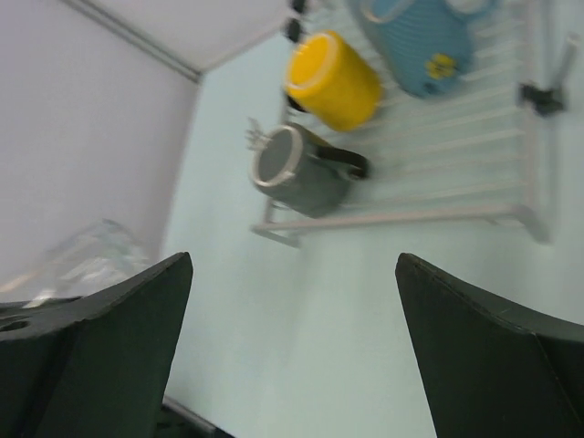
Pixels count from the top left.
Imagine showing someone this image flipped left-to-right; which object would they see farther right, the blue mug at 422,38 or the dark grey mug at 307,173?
the dark grey mug
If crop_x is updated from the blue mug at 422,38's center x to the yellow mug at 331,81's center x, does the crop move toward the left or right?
left
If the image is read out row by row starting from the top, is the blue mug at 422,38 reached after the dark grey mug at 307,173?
no
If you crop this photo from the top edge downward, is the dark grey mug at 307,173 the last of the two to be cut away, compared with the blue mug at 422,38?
yes
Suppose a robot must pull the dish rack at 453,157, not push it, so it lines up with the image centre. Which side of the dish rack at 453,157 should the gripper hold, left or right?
left
